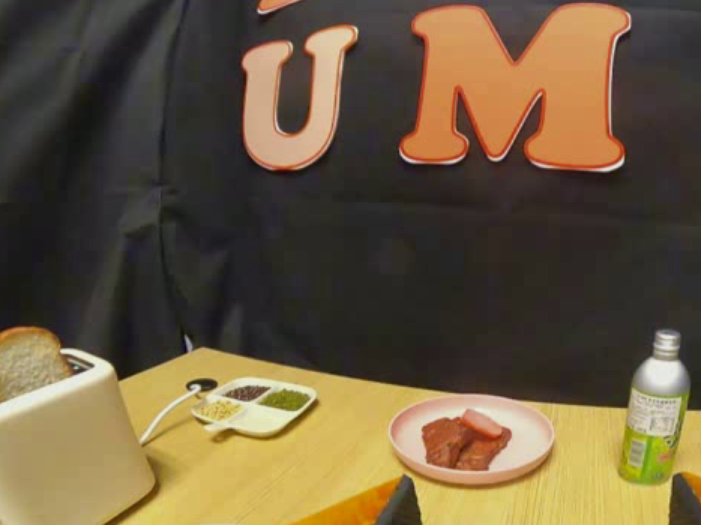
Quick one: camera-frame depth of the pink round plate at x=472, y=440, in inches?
20.6in.

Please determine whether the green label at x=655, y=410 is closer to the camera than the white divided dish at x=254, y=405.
Yep.

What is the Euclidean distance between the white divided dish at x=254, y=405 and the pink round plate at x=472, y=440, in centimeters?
31.6cm.

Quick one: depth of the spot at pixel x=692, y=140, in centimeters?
57.3cm.

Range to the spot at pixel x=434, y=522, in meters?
0.401m.

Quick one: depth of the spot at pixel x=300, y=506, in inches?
17.8in.

